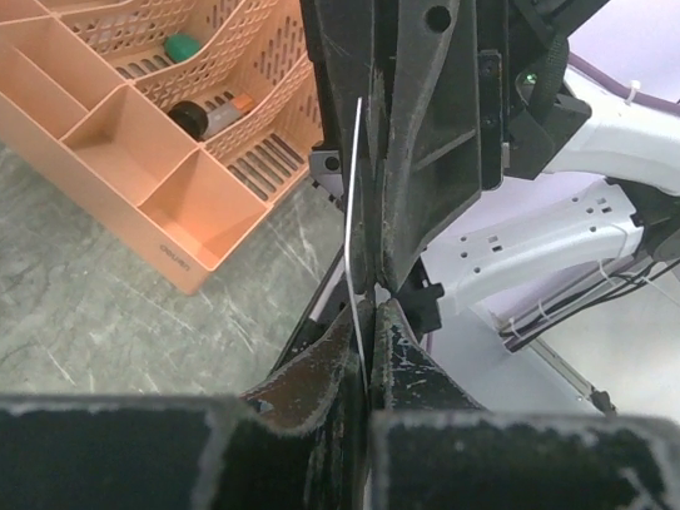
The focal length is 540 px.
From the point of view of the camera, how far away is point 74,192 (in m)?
0.486

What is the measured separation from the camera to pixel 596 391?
0.908 meters

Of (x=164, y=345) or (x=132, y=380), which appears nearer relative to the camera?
(x=132, y=380)

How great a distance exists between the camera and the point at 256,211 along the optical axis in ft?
1.662

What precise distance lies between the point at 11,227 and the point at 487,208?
547mm

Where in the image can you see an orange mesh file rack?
[107,103]

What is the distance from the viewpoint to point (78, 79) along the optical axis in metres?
0.494

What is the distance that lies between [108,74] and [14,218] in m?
0.143

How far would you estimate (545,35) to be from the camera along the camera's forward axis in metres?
0.254

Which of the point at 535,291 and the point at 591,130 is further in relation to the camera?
the point at 535,291

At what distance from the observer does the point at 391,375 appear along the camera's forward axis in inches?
3.53

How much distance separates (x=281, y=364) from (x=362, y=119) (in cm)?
41.1

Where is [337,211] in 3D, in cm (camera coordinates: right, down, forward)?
(-0.1, -6.0, 73.7)

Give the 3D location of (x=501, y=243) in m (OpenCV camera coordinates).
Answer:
(0.146, -0.010, 0.473)

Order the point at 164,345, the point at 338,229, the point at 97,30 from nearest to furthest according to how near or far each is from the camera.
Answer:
1. the point at 164,345
2. the point at 97,30
3. the point at 338,229

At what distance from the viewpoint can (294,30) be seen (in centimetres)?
65.8

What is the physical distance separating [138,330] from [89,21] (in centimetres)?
29.9

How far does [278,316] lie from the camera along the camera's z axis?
1.834 ft
